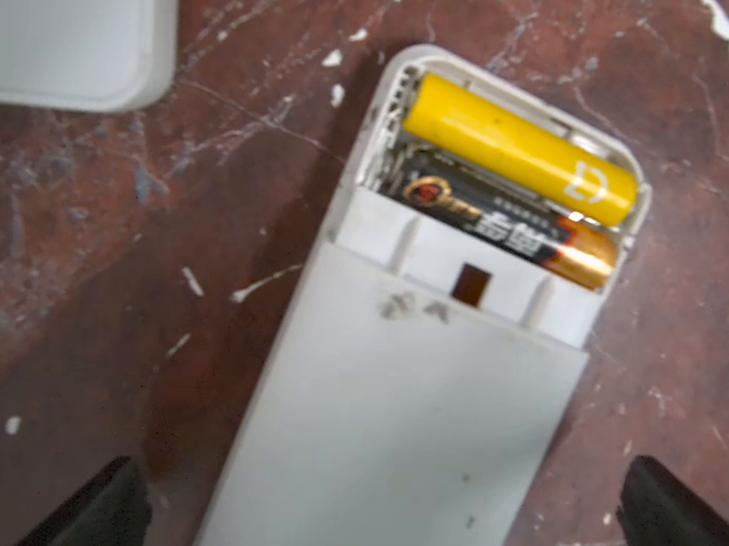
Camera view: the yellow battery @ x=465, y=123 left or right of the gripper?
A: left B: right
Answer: B
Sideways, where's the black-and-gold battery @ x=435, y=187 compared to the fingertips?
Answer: 0.009 metres right.
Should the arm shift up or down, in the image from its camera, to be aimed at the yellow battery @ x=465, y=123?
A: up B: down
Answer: A
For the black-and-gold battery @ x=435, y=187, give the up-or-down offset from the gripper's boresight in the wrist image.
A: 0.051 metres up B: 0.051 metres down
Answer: A
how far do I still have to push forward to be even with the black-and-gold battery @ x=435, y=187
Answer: 0.015 metres.
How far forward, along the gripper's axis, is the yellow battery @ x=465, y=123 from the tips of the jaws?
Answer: 0.019 metres.
